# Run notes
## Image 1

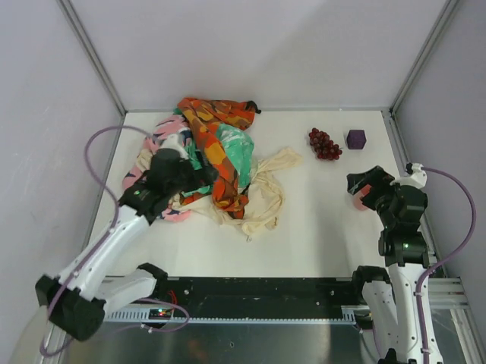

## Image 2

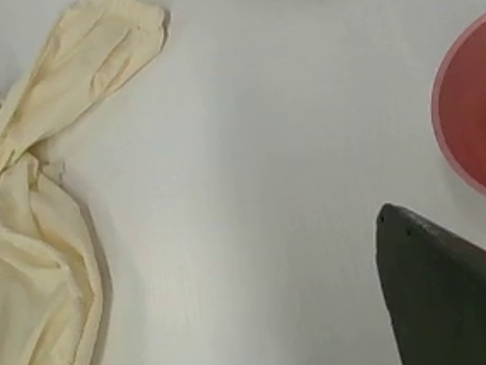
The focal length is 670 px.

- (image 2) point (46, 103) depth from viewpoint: 48.7cm.
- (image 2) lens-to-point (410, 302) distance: 13.5cm.
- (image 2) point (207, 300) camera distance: 39.9cm.
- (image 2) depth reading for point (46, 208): 45.0cm.
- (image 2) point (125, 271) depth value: 43.3cm.
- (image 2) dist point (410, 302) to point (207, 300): 27.3cm.
